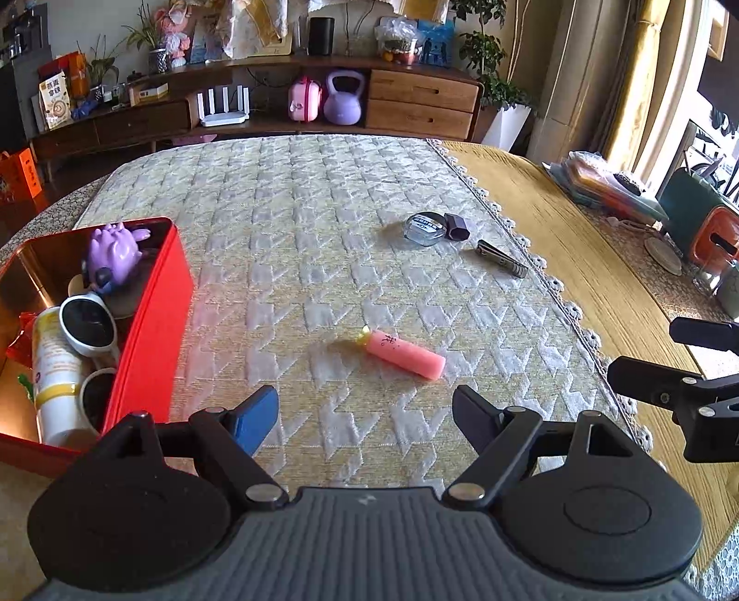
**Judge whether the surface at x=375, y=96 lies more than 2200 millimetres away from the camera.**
no

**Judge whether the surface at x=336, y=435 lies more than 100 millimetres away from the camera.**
yes

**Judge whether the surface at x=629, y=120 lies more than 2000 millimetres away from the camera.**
no

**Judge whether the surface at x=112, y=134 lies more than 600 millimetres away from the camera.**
yes

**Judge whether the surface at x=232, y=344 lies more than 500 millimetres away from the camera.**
no

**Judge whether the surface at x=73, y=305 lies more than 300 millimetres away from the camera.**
no

